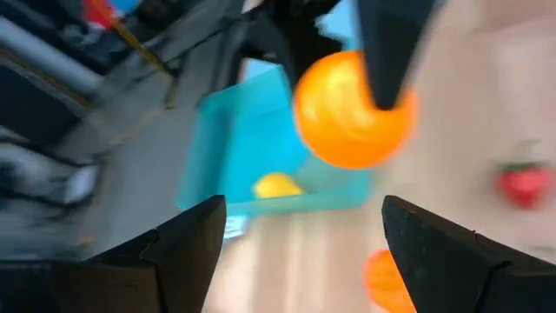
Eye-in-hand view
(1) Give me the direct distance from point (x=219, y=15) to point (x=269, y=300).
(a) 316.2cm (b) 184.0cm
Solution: (a) 316.2cm
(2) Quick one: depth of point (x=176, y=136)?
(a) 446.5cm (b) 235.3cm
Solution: (b) 235.3cm
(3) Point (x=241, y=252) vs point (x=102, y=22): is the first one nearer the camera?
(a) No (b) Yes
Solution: (b) Yes
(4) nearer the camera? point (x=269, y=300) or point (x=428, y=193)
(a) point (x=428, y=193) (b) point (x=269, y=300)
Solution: (a) point (x=428, y=193)
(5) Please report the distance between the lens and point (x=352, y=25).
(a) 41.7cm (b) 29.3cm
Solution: (a) 41.7cm
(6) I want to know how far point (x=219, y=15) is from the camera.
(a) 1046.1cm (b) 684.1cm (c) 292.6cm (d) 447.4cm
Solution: (c) 292.6cm
